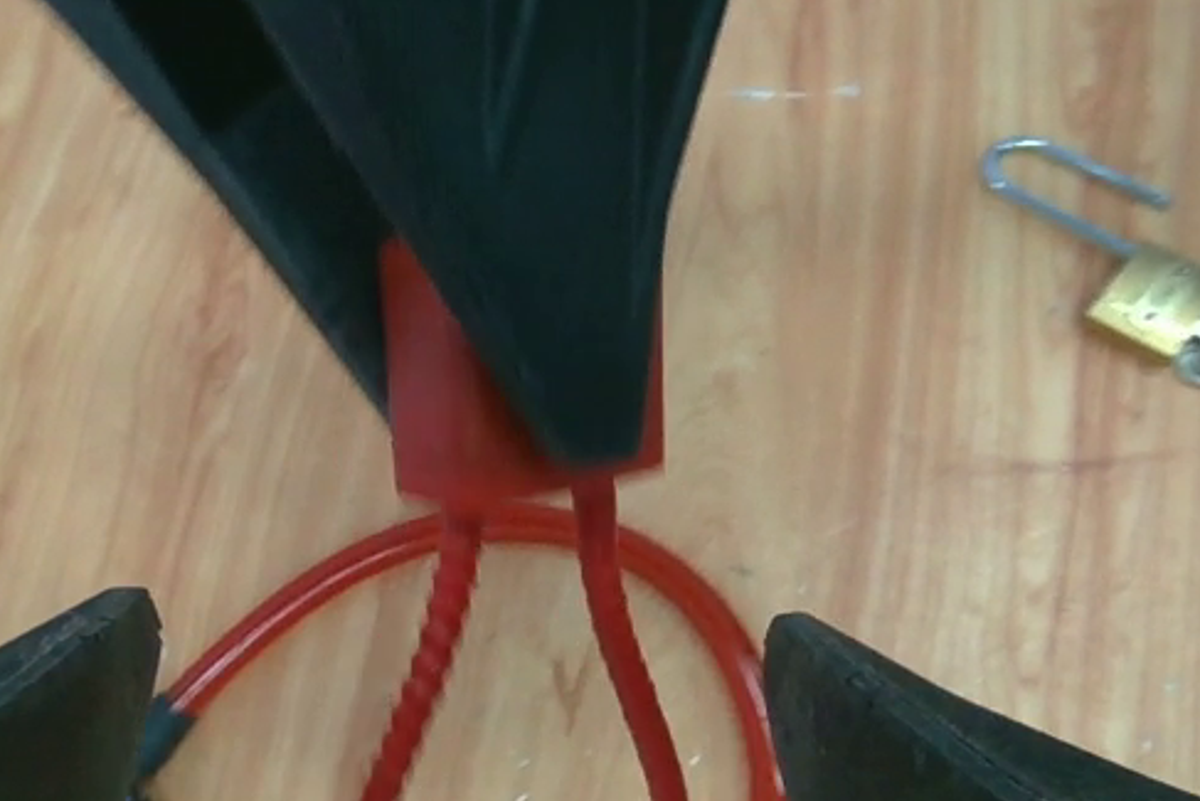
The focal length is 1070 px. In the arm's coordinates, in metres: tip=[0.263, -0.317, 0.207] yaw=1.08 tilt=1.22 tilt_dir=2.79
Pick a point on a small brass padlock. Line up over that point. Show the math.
Small brass padlock: pixel (1169, 301)
Spot straight below the gripper: (677, 750)
Error right in the picture ≈ 0.147 m
Error up in the picture ≈ 0.123 m
Picture right, in the arm's axes = (cos(yaw), sin(yaw)) = (cos(1.08), sin(1.08)) = (0.471, 0.882)
Picture up, in the arm's axes = (-sin(yaw), cos(yaw)) = (-0.882, 0.471)
Move = error right × picture right + error up × picture up = 0.147 × (0.471, 0.882) + 0.123 × (-0.882, 0.471) = (-0.039, 0.188) m
Target = tip + move = (0.263, -0.317) + (-0.039, 0.188) = (0.224, -0.129) m
Length of the move = √((-0.039)² + 0.188²) = 0.192 m
Lined up before the move (within 0.02 m)? 0.192 ≥ 0.02, so no
